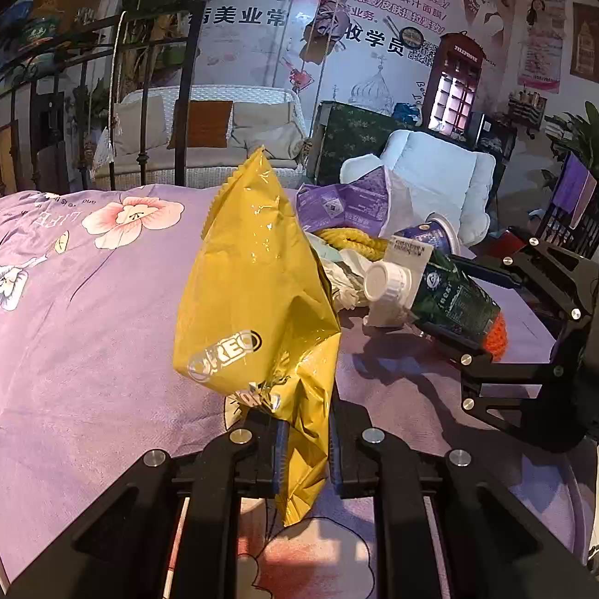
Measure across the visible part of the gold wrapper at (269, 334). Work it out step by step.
Real span ≈ 5.9 cm
Opposite edges: (175, 325), (339, 342)
Span in pixels = √((339 − 175)² + (342 − 325)²) = 165 px
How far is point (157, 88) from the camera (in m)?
1.153
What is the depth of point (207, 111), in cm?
131.7
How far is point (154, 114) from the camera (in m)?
1.213
